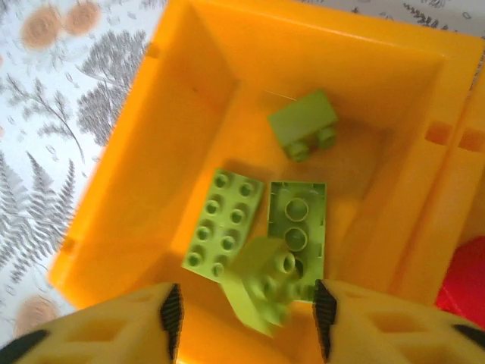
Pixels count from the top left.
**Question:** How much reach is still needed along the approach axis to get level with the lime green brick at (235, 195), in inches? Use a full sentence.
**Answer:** Along the gripper's pointing direction, the lime green brick at (235, 195) lies ahead of the fingertips by 3.5in.

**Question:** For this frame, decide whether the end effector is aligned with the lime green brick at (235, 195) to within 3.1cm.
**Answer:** yes

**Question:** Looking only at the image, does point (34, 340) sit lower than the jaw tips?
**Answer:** Yes.

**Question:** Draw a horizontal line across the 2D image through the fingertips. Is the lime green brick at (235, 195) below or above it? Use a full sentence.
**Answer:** In the 2D image, the lime green brick at (235, 195) is above the fingertips.

